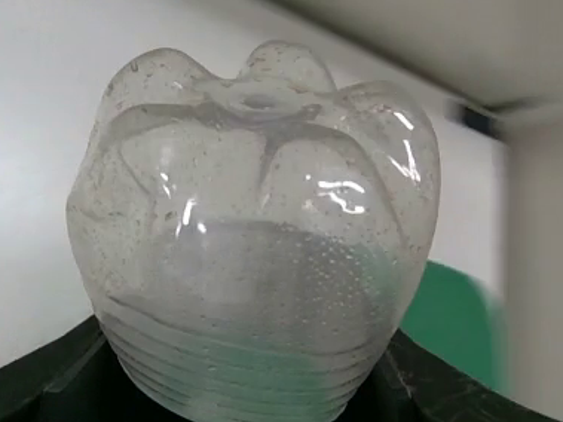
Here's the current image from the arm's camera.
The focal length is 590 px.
Question: How far does the spot @ (257, 248) sit from the spot at (337, 239)? In meters, please. Number only.
Answer: 0.012

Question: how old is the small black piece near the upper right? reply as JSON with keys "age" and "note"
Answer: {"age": null, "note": "can't tell age from a photo"}

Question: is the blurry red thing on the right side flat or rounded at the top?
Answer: Rounded, but it's green, not red

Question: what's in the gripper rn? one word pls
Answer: Bottle

Question: Out of the spot @ (257, 248) and the spot at (532, 231), which one is the farther away?
Answer: spot at (532, 231)

